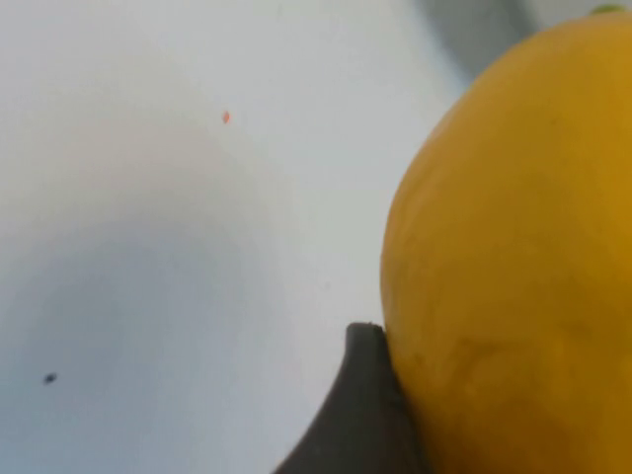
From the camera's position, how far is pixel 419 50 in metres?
0.201

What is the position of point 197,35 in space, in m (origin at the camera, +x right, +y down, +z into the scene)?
(-0.036, -0.068, 0.189)

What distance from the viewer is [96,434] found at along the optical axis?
19.1 centimetres

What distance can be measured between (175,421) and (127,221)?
66mm

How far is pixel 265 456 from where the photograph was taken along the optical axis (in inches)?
7.77

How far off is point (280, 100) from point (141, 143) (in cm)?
4.6

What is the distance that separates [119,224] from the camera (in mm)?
189

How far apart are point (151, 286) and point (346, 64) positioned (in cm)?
9.6

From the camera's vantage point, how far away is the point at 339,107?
0.197m

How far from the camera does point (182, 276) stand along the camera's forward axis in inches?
7.59

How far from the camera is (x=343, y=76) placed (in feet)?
0.647

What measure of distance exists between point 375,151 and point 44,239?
0.356 ft

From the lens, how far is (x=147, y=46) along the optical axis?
18.7 cm

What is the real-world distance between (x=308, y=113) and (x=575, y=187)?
0.131 meters

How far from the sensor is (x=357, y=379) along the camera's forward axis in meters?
0.088

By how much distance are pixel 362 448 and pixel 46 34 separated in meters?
0.167

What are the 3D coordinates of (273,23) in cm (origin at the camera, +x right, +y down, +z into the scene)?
(-1.3, -7.3, 19.3)

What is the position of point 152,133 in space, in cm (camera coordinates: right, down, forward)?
(-5.0, -3.7, 18.9)
